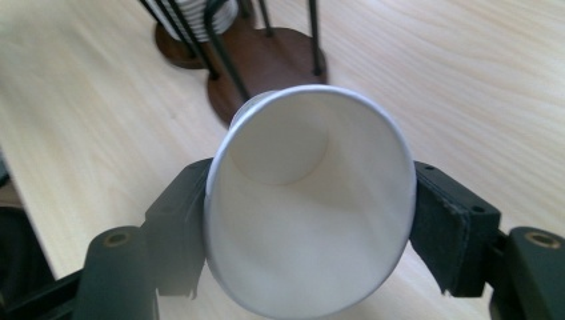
which farther pixel (501, 254) vs the single white paper cup near (309, 200):
the single white paper cup near (309, 200)
distance between the single white paper cup near (309, 200) and pixel (501, 254):
8.3 centimetres
viewer distance to pixel (175, 171):
24.1 centimetres
